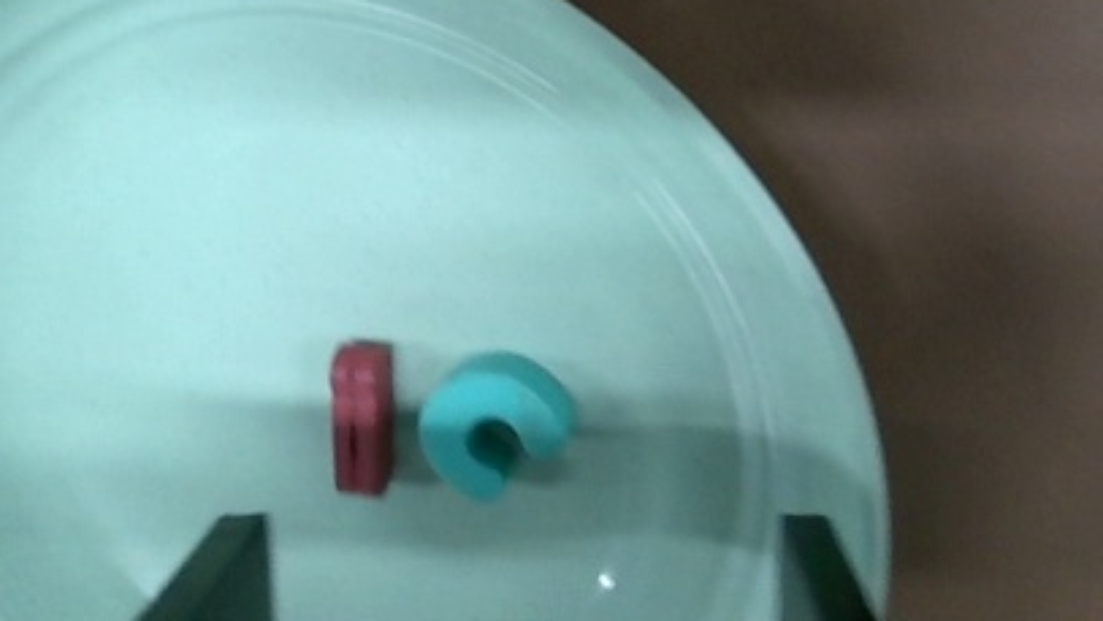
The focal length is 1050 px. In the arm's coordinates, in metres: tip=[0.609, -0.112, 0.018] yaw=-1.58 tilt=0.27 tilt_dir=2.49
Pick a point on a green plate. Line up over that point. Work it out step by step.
Green plate: at (44, 93)
Going straight down, the gripper lands at: (546, 489)
Offset right in the picture ~ -0.082 m
Offset up in the picture ~ 0.068 m
Picture right, in the arm's axes = (cos(yaw), sin(yaw)) = (cos(-1.58), sin(-1.58)) = (-0.009, -1.000)
Picture up, in the arm's axes = (-sin(yaw), cos(yaw)) = (1.000, -0.009)
Move = offset right * picture right + offset up * picture up = -0.082 * (-0.009, -1.000) + 0.068 * (1.000, -0.009) = (0.069, 0.081) m
Target = tip + move = (0.609, -0.112) + (0.069, 0.081) = (0.678, -0.031) m
Length of the move = sqrt(0.069**2 + 0.081**2) = 0.106 m
Already lined up (within 0.02 m)? 0.106 >= 0.02, so no
